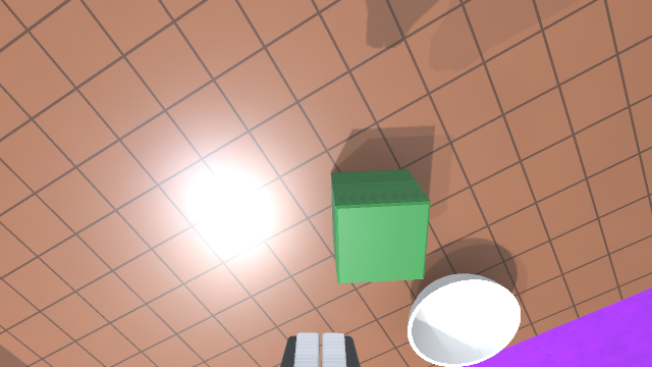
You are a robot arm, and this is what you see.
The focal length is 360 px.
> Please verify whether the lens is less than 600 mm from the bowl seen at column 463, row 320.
Yes
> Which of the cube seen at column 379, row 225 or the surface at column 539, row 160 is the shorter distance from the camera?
Pretty sure it's the cube seen at column 379, row 225.
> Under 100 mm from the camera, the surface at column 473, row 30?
No
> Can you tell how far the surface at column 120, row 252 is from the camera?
268 mm, roughly.
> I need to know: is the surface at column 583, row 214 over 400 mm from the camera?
No
